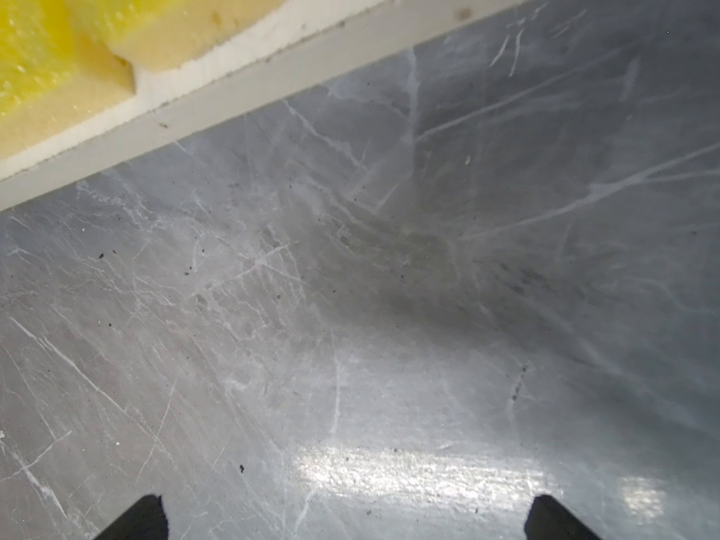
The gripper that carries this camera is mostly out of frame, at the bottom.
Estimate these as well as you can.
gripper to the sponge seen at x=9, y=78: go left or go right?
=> Left.
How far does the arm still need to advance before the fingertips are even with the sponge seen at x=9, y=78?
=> 4.3 centimetres.
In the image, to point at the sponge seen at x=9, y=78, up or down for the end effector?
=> Up.
